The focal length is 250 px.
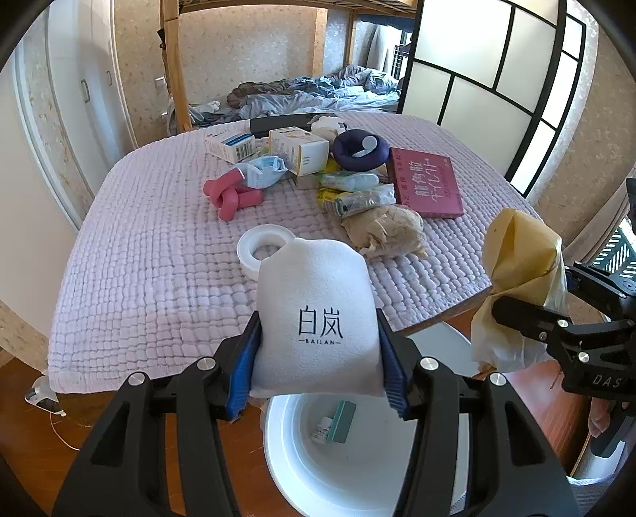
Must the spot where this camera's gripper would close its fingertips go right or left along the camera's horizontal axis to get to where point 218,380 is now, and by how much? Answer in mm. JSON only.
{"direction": "left", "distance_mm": 32}

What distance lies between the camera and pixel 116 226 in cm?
22.2

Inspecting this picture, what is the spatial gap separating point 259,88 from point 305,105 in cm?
60.2

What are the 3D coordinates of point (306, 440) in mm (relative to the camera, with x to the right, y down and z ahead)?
(-14, 300, 327)

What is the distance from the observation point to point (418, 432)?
0.168 ft

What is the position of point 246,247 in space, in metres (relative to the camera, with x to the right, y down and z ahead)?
(-0.055, -0.010, 0.191)

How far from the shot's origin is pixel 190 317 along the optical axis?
0.552 ft

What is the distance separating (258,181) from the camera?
22.6 cm

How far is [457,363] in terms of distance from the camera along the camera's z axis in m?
0.261

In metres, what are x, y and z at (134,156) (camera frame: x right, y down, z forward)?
(-0.330, -0.191, 0.327)

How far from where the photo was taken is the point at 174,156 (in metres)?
0.315

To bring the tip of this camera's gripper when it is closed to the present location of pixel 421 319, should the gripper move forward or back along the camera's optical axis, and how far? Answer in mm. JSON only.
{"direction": "forward", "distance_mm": 49}

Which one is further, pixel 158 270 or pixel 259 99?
pixel 259 99

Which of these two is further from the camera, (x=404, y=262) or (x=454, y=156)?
(x=454, y=156)

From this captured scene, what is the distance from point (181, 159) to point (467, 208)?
413 millimetres

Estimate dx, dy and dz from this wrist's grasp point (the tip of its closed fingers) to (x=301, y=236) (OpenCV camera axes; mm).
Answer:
(-12, -57, 93)

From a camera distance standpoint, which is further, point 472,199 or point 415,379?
point 472,199

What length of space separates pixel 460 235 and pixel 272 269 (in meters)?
0.229

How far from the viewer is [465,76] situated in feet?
2.430

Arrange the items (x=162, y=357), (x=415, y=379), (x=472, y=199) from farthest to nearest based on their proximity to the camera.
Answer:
(x=472, y=199) → (x=162, y=357) → (x=415, y=379)

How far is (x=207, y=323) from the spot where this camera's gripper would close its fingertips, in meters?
0.089

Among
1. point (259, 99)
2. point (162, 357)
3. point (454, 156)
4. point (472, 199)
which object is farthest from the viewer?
point (259, 99)

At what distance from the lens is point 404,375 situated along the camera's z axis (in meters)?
0.071

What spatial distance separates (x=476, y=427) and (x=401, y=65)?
3.261 meters

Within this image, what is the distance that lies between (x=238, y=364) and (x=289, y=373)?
0.019 meters

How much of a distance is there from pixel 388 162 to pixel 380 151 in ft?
0.062

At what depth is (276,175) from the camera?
0.231m
